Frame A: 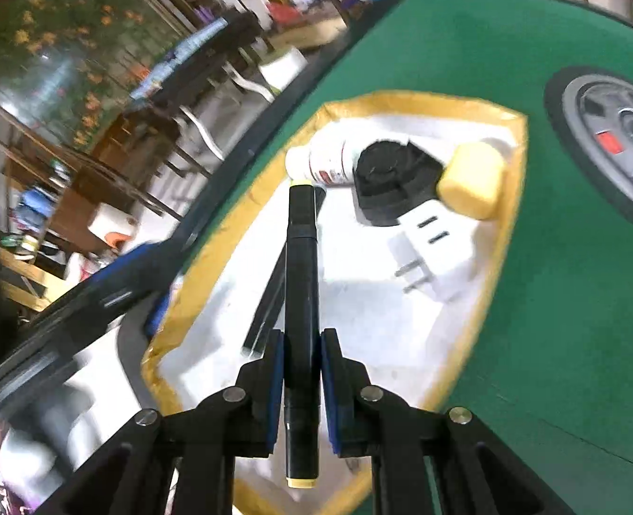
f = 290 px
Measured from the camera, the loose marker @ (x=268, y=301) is 0.20 meters away.
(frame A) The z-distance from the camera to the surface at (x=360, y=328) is 0.17 meters.
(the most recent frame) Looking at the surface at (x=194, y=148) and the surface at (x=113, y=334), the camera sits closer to the surface at (x=113, y=334).
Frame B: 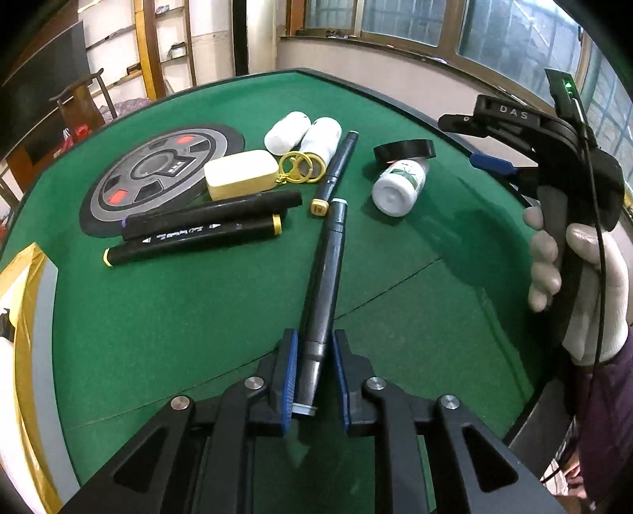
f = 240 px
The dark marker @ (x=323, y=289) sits 0.13 meters from the camera.
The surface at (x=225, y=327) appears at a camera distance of 0.13 meters.
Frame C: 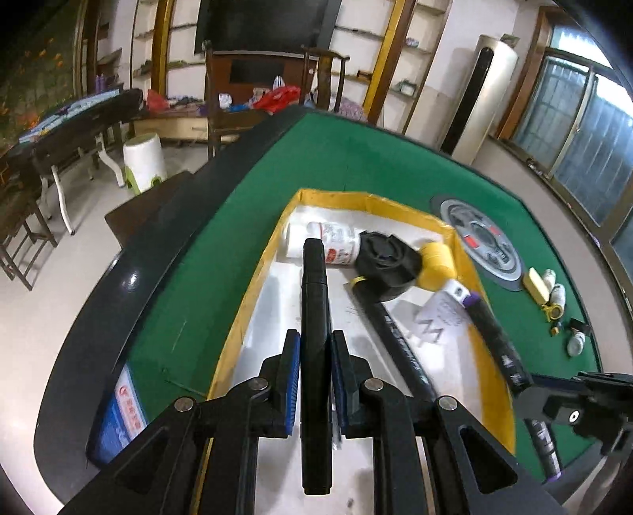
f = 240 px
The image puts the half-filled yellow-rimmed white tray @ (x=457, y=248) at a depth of 0.23 meters.
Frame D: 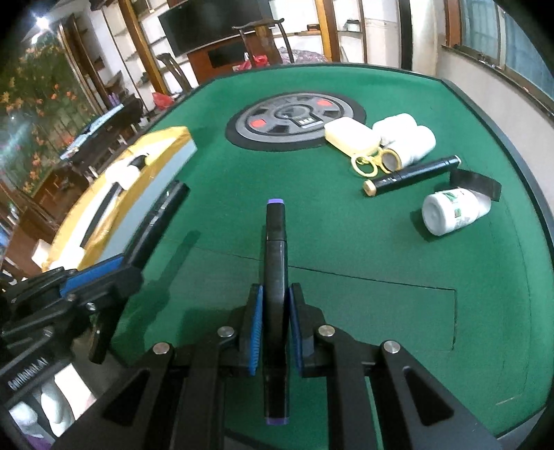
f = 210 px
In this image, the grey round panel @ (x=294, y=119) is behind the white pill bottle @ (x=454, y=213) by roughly 0.17 meters.
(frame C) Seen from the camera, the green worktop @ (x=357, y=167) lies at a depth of 0.37 meters.
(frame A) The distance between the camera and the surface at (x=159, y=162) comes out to 1.72 meters.
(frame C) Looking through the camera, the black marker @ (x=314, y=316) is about 0.12 meters away.
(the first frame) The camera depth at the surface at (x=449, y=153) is 0.17 meters.
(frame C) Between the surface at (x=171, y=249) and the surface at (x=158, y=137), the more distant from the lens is the surface at (x=158, y=137).
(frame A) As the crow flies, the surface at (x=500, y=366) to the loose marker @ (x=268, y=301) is 0.16 meters.
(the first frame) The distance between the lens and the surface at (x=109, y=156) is 2.01 meters.
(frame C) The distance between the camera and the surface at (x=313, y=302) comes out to 0.12 meters.
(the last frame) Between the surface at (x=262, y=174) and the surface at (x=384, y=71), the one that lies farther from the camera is the surface at (x=384, y=71).
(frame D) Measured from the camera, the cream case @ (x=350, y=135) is 0.21 meters away.
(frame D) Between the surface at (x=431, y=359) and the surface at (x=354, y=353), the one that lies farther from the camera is the surface at (x=431, y=359).
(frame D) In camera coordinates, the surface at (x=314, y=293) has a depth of 0.15 meters.
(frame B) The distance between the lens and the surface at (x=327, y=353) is 0.11 meters.
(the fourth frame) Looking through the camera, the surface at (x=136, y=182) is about 0.20 meters away.
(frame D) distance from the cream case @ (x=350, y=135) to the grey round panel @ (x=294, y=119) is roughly 0.11 meters
